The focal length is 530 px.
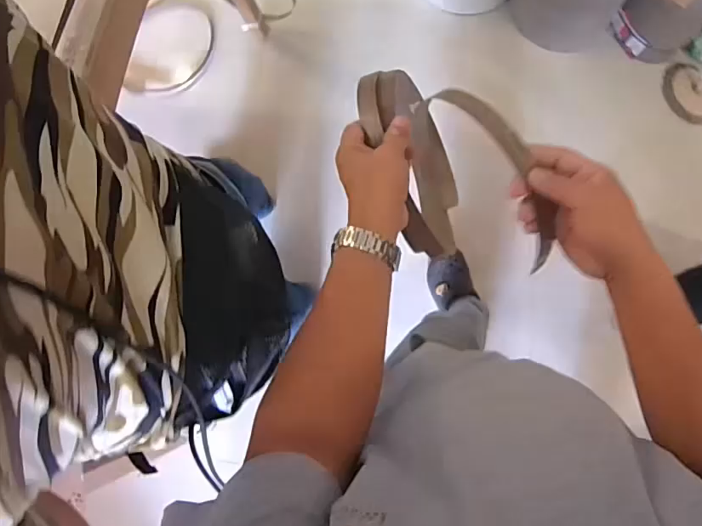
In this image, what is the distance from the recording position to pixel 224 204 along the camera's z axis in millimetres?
534

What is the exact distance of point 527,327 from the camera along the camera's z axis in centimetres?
127.7

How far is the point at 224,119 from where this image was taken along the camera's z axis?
4.863 ft

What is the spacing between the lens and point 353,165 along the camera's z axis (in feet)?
1.612

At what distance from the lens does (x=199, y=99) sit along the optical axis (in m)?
1.512

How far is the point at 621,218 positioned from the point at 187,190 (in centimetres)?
41.0

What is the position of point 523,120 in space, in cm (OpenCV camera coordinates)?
(46.4, -38.3, 132.9)

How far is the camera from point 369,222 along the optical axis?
0.471 meters

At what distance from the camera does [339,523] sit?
26.2 centimetres

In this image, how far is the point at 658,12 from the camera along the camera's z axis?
1.108 m

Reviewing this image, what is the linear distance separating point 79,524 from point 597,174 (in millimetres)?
569

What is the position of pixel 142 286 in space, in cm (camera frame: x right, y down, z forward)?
(-17.4, 2.5, 41.5)

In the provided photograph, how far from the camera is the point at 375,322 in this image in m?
0.457

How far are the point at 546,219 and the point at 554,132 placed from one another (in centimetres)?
98.4

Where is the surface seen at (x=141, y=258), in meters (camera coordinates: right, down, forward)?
(-0.176, 0.002, 0.416)
